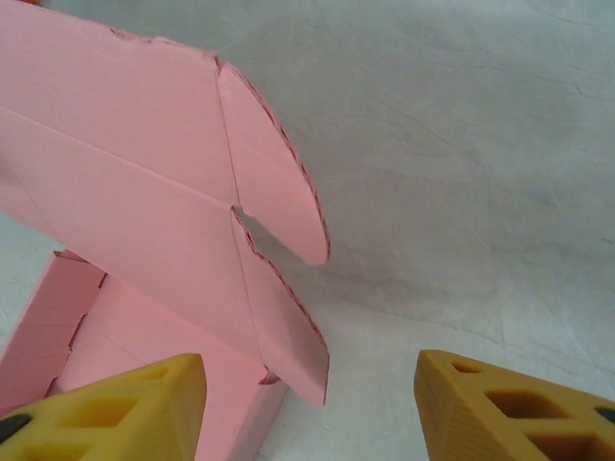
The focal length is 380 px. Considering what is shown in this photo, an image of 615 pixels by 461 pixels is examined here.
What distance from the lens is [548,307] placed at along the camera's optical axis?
0.585ft

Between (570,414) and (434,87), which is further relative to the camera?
(434,87)

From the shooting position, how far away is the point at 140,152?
0.104 metres

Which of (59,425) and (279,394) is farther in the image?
(279,394)

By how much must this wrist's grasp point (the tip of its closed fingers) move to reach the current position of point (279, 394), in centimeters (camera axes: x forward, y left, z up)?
(10.2, 1.4, -4.9)

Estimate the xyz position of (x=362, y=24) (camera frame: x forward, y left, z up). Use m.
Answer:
(0.237, -0.038, 0.131)

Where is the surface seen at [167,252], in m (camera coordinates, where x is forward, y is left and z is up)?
(0.141, 0.051, -0.008)

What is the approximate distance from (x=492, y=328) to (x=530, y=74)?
137 millimetres

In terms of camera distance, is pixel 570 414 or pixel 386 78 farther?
pixel 386 78

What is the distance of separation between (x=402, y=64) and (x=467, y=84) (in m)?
0.040

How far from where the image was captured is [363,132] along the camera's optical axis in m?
0.223

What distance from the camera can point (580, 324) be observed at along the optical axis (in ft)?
0.569

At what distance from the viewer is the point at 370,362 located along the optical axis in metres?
0.197

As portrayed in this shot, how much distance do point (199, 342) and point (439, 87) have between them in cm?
20.5

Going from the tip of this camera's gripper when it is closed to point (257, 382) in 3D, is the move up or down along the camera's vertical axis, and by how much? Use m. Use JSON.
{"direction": "down", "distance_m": 0.050}

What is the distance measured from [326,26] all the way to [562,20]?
0.438 ft

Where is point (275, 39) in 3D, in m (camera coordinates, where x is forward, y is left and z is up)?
(0.255, 0.019, 0.130)

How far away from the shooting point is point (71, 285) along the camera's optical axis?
0.775 feet

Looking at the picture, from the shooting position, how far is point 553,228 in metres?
0.184

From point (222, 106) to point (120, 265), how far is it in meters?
0.135

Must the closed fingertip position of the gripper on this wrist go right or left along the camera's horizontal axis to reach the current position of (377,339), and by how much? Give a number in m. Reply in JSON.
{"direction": "right", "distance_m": 0.038}

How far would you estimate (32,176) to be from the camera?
0.529 ft

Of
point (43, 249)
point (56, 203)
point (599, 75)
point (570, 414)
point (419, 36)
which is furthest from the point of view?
point (43, 249)

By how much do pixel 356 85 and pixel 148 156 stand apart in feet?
0.533

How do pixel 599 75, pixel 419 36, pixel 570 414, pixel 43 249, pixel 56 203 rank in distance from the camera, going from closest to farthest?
pixel 570 414 < pixel 56 203 < pixel 599 75 < pixel 419 36 < pixel 43 249

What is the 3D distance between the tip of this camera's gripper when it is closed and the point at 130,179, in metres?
0.080

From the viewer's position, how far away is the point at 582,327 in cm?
17.3
